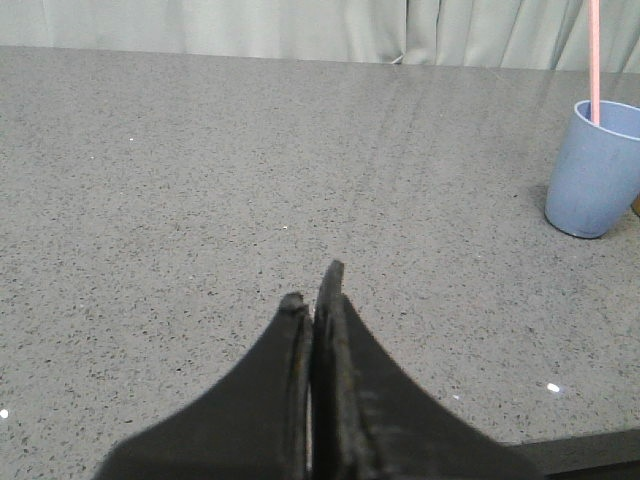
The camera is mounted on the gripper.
(1) Is the spot at pixel (171, 395) nearer the camera than the spot at pixel (207, 444), or is it the reverse?
Solution: The spot at pixel (207, 444), it seems.
(2) How much distance separates the camera from the spot at pixel (145, 98) (inches)?
Solution: Estimated at 23.8 inches.
(3) How far off is the spot at pixel (426, 402) from whoever took this picture (inches)?
Solution: It's 2.9 inches away.
(4) what is distance of the spot at pixel (396, 354) to the camera
Report lengths in inches.
Solution: Close to 12.6 inches.
(5) What is the Euclidean distance between the spot at pixel (171, 395) and the spot at pixel (207, 444) (inches)?
Solution: Straight line: 9.7 inches.
(6) Judging from the image, how far is the spot at pixel (197, 249) from the spot at pixel (446, 83) (inches)?
Solution: Around 20.5 inches, point to point.
(7) How far from the spot at pixel (145, 98) is the spot at pixel (396, 354) (inches)?
Solution: approx 17.9 inches
(8) What's the depth of the spot at pixel (197, 249) in this frame (inches)?
Solution: 15.2 inches or so.
